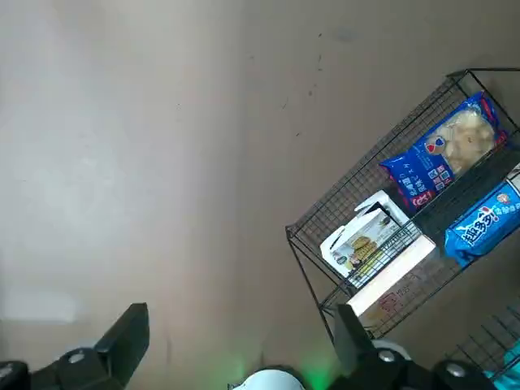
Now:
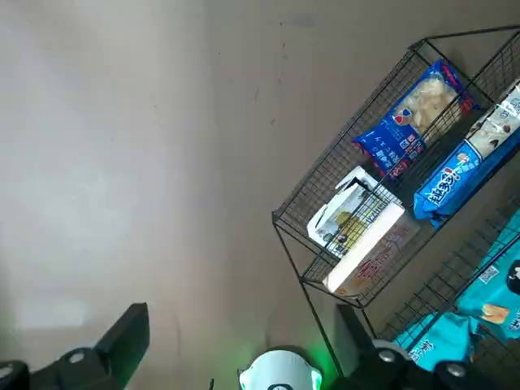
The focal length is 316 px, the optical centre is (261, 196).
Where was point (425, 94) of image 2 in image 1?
[460, 126]
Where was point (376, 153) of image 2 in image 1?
[402, 180]
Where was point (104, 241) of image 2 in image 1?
[107, 237]
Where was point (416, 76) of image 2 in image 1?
[452, 106]
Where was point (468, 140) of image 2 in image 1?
[510, 180]
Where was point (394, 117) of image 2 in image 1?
[426, 145]
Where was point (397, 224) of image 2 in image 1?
[426, 259]
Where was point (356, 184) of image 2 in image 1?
[379, 210]
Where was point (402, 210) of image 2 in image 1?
[433, 245]
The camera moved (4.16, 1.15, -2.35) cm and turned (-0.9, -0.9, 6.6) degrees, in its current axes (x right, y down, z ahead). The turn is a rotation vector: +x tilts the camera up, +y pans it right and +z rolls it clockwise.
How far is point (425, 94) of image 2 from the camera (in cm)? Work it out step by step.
Same point in image 1: (460, 126)
Lens distortion: small
Without the rotation = (460, 126) rotated by (0.9, 0.9, -6.6) degrees = (458, 97)
Shift in x = 458 - 425 = 33 px
Pixels from centre = 458 - 261 = 197 px
Depth = (focal length × move right - pixels from centre × move ahead) / shift = (316 × 4.16 - 197 × (-2.35)) / 33 = (1314.56 - (-462.95)) / 33 = 1777.51 / 33 = 53.9 cm
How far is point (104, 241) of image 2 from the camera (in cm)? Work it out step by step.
Same point in image 1: (107, 237)
Lens distortion: small
Without the rotation = (107, 237) rotated by (0.9, 0.9, -6.6) degrees = (119, 249)
Shift in x = 119 - 104 = 15 px
Pixels from centre = 119 - 261 = -142 px
Depth = (focal length × move right - pixels from centre × move ahead) / shift = (316 × 4.16 - (-142) × (-2.35)) / 15 = (1314.56 - 333.7) / 15 = 980.86 / 15 = 65.4 cm
